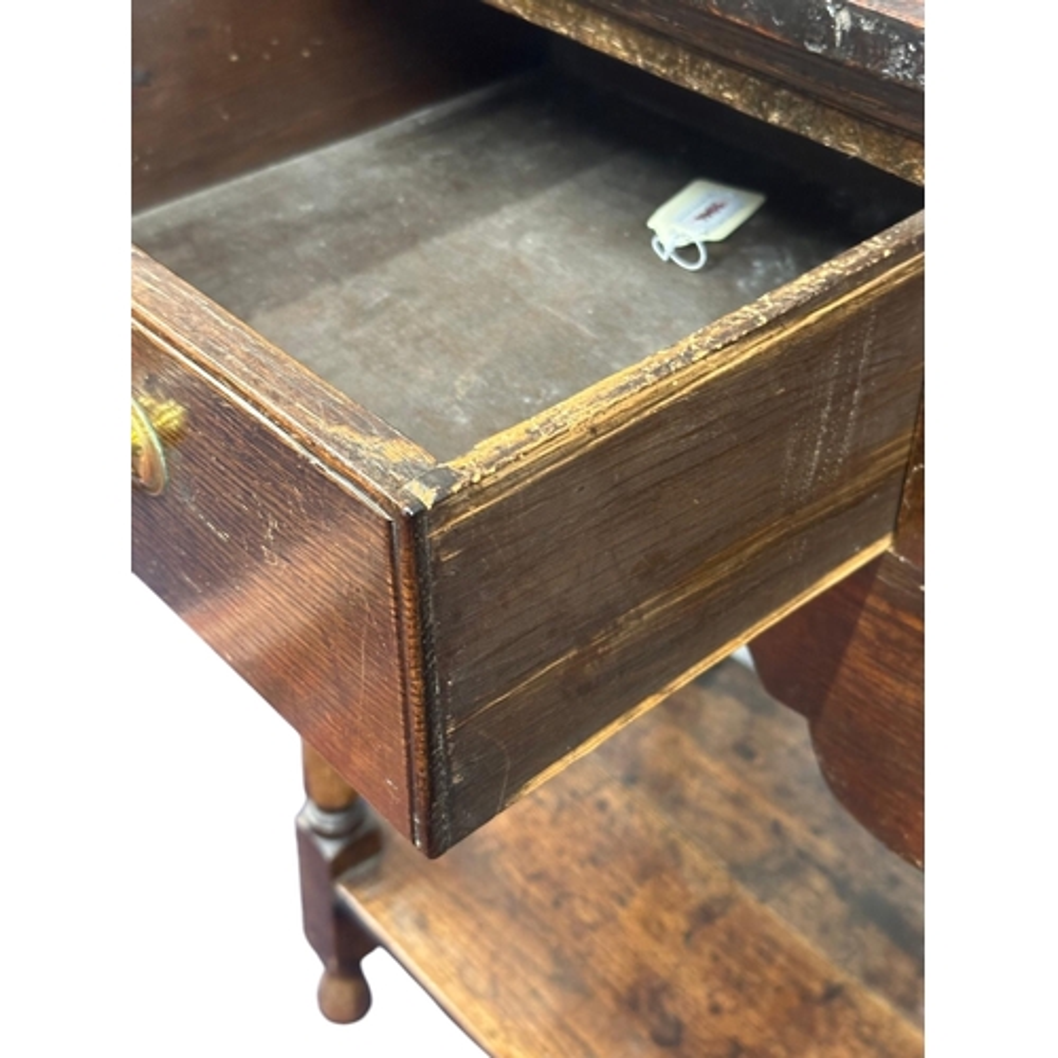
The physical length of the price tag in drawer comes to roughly 2.0 in.
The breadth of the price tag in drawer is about 1.2 in.
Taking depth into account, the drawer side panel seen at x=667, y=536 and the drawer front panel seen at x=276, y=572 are 5.2 in apart.
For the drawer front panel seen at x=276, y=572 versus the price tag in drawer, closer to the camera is the drawer front panel.
